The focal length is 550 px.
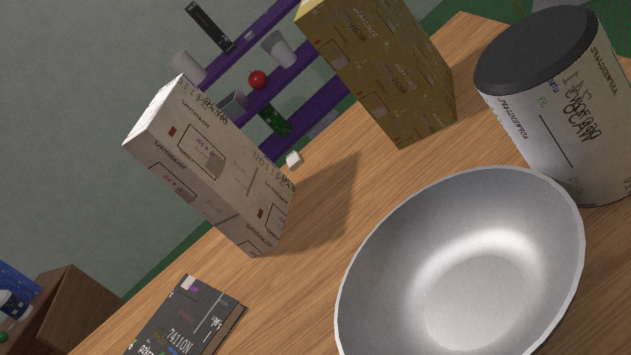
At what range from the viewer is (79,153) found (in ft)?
9.012

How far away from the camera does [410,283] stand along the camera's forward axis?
15.78 inches

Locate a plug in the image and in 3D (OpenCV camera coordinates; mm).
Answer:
(294, 160), at (-26, -20, 677)

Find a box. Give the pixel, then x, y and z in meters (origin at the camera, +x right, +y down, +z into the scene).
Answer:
(212, 166), at (-0.102, -0.011, 0.545)

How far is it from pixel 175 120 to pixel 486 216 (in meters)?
0.302

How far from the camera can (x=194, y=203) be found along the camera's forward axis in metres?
0.552

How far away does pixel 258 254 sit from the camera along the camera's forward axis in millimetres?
589

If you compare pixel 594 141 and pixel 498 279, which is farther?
pixel 498 279

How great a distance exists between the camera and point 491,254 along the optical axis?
375 mm

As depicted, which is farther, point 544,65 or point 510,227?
point 510,227

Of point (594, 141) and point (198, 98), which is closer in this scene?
point (594, 141)

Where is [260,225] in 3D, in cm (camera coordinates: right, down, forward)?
(-5.6, 4.9, 56.9)

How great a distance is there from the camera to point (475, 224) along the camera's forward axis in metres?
0.394

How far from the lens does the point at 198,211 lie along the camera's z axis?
55.9 cm

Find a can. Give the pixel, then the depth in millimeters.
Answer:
(563, 101), 300 millimeters

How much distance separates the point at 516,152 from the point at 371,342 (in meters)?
0.190

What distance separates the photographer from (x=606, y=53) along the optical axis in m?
0.299

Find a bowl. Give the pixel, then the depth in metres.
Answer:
(465, 269), 0.381 metres

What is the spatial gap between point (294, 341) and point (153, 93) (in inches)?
97.65

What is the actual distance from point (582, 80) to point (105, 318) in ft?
6.163

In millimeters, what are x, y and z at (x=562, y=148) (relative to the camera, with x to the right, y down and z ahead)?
(143, -17, 321)
